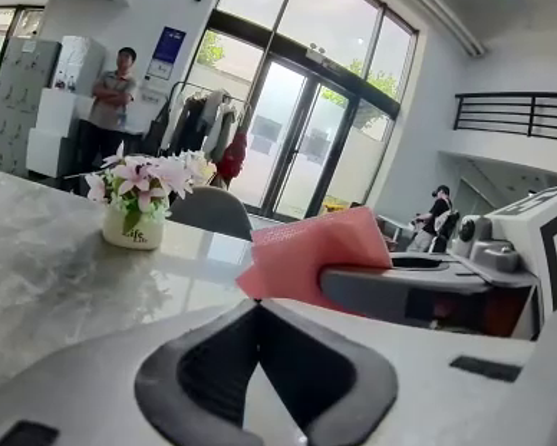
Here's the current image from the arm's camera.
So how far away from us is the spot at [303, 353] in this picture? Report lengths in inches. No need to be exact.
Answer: 3 in.
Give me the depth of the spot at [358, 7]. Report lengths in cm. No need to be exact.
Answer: 258 cm.
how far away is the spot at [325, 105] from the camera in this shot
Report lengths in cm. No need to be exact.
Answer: 313 cm.
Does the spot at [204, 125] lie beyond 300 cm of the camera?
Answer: No.
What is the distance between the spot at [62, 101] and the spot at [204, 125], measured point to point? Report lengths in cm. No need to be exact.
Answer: 170 cm.
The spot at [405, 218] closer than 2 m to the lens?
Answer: No.
